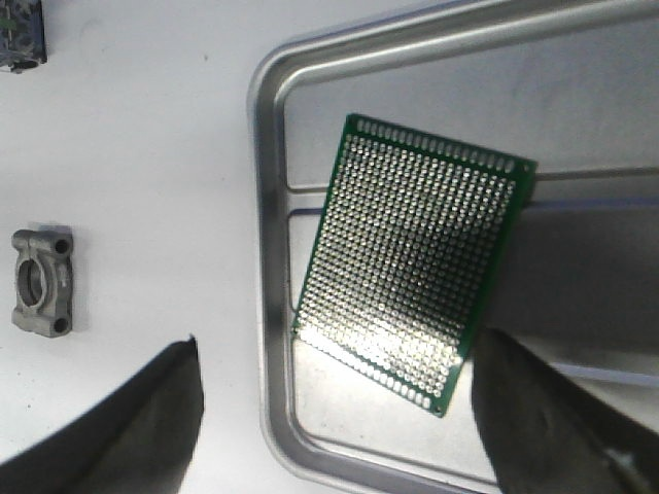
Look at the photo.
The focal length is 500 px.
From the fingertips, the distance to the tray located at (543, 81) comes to 4 inches.
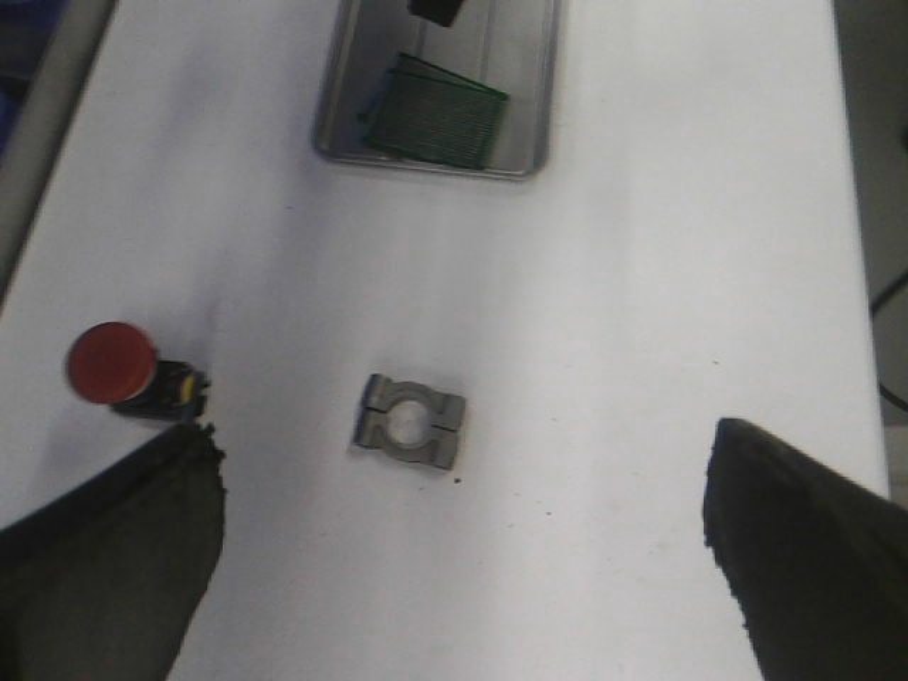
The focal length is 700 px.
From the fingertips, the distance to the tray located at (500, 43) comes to 16 inches.
